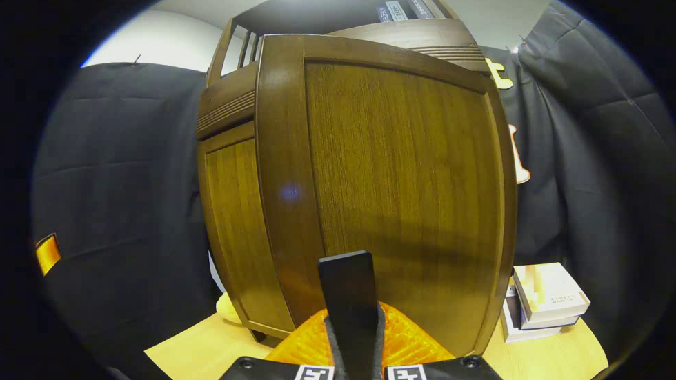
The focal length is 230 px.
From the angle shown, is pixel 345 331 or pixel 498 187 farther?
pixel 498 187

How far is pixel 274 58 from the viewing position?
13.6 centimetres

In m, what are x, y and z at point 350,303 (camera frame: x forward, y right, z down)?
(0.116, 0.006, 0.077)

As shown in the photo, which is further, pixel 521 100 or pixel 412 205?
pixel 521 100

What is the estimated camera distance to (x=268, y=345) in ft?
1.498

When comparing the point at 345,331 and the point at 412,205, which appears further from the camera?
the point at 412,205

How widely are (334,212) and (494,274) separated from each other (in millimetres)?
250

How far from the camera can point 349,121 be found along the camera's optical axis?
0.553ft

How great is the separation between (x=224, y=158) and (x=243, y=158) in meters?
0.054

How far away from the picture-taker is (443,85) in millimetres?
195

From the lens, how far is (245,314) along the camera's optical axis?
16.83 inches

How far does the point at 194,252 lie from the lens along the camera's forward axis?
88.3cm

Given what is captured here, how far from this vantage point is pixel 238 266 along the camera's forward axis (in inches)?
15.71

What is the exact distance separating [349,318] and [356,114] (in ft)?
0.550

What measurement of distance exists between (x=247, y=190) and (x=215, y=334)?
59.5 centimetres

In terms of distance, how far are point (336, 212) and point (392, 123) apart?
0.099 metres

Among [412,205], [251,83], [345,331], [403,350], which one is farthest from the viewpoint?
[251,83]

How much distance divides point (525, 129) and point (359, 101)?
1061 millimetres

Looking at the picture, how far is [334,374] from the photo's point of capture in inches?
2.28

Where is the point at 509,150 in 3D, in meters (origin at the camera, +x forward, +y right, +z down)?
(0.216, 0.214, -0.064)

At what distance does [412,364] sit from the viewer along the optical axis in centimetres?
6.2

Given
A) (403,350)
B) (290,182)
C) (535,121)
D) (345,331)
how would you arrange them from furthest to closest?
(535,121) → (290,182) → (345,331) → (403,350)

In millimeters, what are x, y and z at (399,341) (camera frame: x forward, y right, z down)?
(85, 29, 87)
